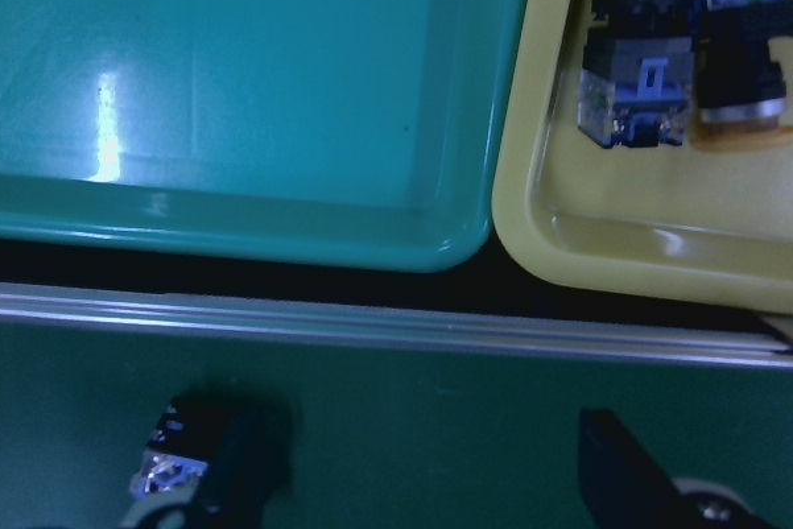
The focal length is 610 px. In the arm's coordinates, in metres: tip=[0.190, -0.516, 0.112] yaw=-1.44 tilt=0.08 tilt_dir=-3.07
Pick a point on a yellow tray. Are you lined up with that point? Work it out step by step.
Yellow tray: pixel (668, 222)
Going straight down, the gripper lands at: (409, 358)
Error right in the picture: about 0.116 m
Error up in the picture: about 0.030 m
Picture right, in the arm's axes = (cos(yaw), sin(yaw)) = (cos(-1.44), sin(-1.44)) = (0.130, -0.991)
Picture up, in the arm's axes = (-sin(yaw), cos(yaw)) = (0.991, 0.130)
Move = error right * picture right + error up * picture up = 0.116 * (0.130, -0.991) + 0.030 * (0.991, 0.130) = (0.045, -0.111) m
Goal = tip + move = (0.190, -0.516) + (0.045, -0.111) = (0.235, -0.627) m
Length of the move = sqrt(0.045^2 + (-0.111)^2) = 0.120 m
Lined up (within 0.02 m)? 0.120 >= 0.02, so no
